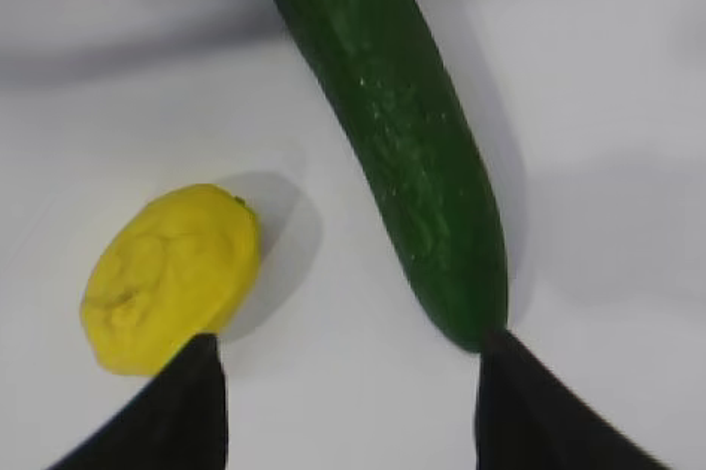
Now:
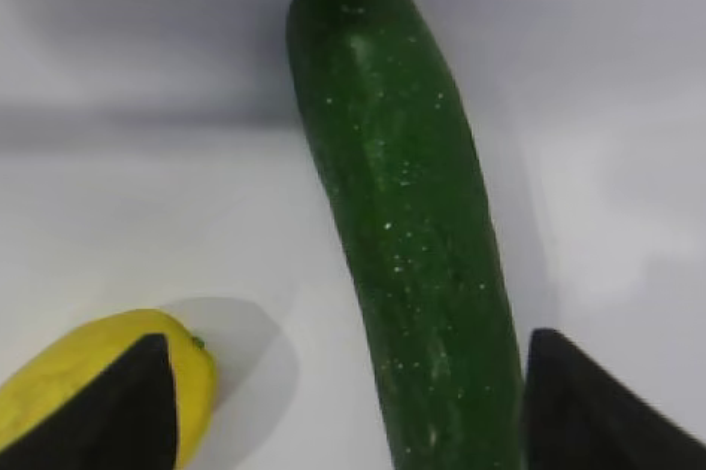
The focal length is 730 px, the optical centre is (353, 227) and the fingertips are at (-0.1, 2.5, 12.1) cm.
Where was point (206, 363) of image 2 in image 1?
[250, 217]
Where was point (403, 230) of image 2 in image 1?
[374, 82]
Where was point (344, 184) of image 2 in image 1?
[323, 58]
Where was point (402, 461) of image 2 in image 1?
[409, 267]
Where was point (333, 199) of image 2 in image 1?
[318, 72]
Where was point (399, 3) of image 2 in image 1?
out of view
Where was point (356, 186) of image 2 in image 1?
[333, 56]
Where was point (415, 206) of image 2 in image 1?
[379, 61]
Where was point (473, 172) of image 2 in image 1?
[420, 25]
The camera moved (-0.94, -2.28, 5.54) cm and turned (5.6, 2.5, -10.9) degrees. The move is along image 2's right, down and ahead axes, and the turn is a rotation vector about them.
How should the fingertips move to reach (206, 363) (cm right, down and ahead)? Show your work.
In image 1: (250, 217)
Lens distortion: small
Without the rotation = (250, 217) rotated by (-5.6, -2.5, 10.9) degrees = (214, 266)
Parallax in y = 266 - 363 = -97 px
Pixels from centre = 266 - 227 = 39 px
Depth = (focal length * move down - pixels from centre * move ahead) / parallax = (730 * (-2.28) - 39 * 5.54) / (-97) = (-1664.4 - 216.06) / (-97) = -1880.46 / (-97) = 19.4 cm
Right of the camera = (x - centre x) * depth / focal length = (206 - 353) * 19.4 / 730 = -3.9 cm
Down from the camera = (y - centre y) * depth / focal length = (363 - 227) * 19.4 / 730 = 3.6 cm
From the fingertips = (right, down, depth) - fingertips = (-3.9, 3.6, 19.4) - (-0.1, 2.5, 12.1) = (-3.8, 1.1, 7.3) cm
Between the fingers? no
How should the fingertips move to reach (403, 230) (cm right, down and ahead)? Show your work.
In image 1: (374, 82)
Lens distortion: small
Without the rotation = (374, 82) rotated by (-5.6, -2.5, 10.9) degrees = (362, 158)
Parallax in y = 158 - 230 = -72 px
Pixels from centre = 158 - 227 = -69 px
Depth = (focal length * move down - pixels from centre * move ahead) / parallax = (730 * (-2.28) - (-69) * 5.54) / (-72) = (-1664.4 - (-382.26)) / (-72) = -1282.14 / (-72) = 17.8 cm
Right of the camera = (x - centre x) * depth / focal length = (403 - 353) * 17.8 / 730 = 1.2 cm
Down from the camera = (y - centre y) * depth / focal length = (230 - 227) * 17.8 / 730 = 0.1 cm
From the fingertips = (right, down, depth) - fingertips = (1.2, 0.1, 17.8) - (-0.1, 2.5, 12.1) = (1.3, -2.4, 5.7) cm
Between the fingers? no
